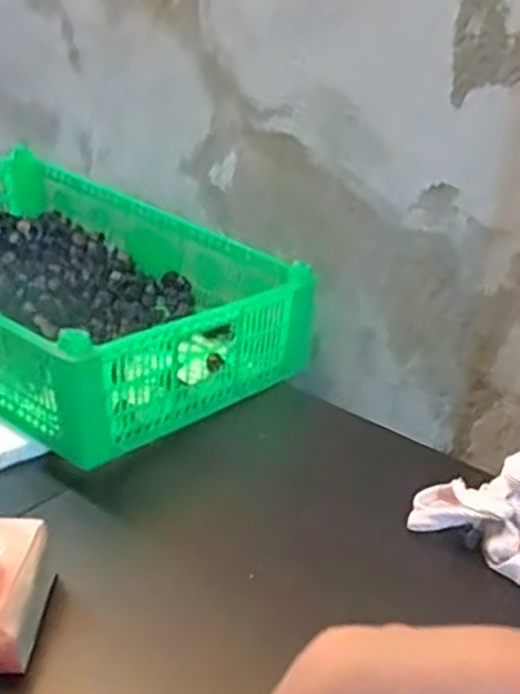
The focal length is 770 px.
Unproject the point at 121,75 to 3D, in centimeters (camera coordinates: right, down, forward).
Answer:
(-14.7, -28.6, 97.8)

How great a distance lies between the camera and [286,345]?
0.813 metres

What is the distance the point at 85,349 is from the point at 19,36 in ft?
1.996

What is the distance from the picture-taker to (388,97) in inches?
29.88

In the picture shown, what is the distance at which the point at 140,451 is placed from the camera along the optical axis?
0.693 meters

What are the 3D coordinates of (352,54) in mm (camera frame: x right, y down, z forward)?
(89, -254, 771)

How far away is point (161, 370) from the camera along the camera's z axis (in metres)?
0.692

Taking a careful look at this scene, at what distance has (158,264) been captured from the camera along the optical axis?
941 millimetres

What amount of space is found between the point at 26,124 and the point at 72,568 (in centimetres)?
70.3

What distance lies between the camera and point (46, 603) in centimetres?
53.1

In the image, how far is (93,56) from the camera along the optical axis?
3.282ft

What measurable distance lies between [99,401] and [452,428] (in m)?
0.385

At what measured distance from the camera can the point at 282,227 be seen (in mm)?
897

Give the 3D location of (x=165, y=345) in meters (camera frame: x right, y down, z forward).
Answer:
(-0.078, 0.007, 0.686)

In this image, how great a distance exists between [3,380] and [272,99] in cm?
38.4

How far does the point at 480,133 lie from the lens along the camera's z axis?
0.706 meters
